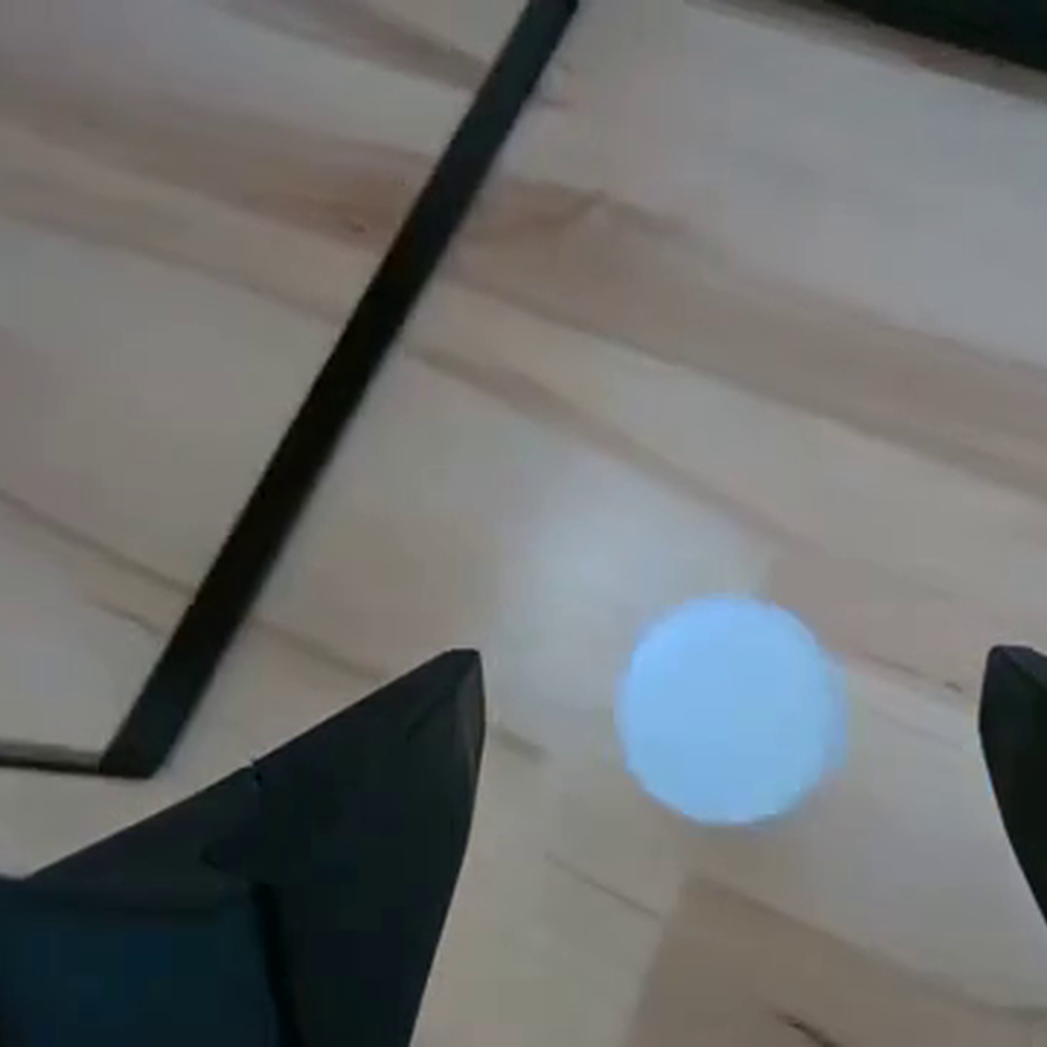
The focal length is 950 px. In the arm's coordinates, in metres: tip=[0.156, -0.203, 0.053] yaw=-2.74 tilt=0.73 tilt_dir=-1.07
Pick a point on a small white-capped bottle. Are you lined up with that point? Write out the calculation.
Small white-capped bottle: at (728, 708)
Where the gripper would land if lowered straight down: (734, 690)
Error right in the image ≈ 0.000 m
Error up in the image ≈ -0.002 m
Image right, in the arm's axes = (cos(yaw), sin(yaw)) = (cos(-2.74), sin(-2.74)) = (-0.920, -0.391)
Image up, in the arm's axes = (-sin(yaw), cos(yaw)) = (0.391, -0.920)
Move = error right · image right + error up · image up = 0.000 · (-0.920, -0.391) + (-0.002) · (0.391, -0.920) = (-0.001, 0.002) m
Goal = tip + move = (0.156, -0.203) + (-0.001, 0.002) = (0.155, -0.201) m
Length of the move = √((-0.001)² + 0.002²) = 0.002 m
Lined up (within 0.02 m)? 0.002 < 0.02, so yes
